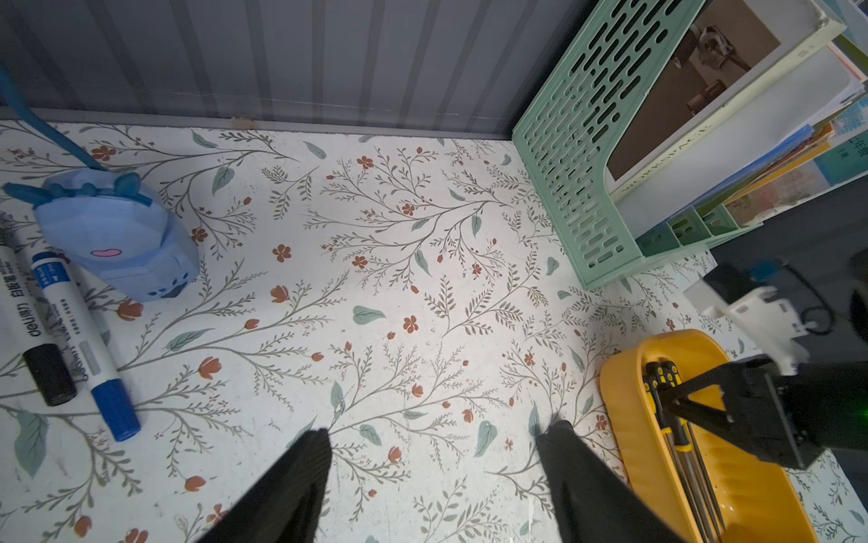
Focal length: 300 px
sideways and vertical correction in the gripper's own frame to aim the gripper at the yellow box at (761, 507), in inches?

Right by 13.4 in, down by 10.2 in.

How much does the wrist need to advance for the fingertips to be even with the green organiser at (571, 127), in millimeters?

354 mm.

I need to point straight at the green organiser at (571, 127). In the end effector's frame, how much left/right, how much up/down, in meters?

Right by 0.173 m, up by 0.067 m.

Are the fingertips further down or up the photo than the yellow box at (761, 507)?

Up.

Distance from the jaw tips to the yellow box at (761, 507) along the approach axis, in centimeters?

11.5 cm.

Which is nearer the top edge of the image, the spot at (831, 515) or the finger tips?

The finger tips.

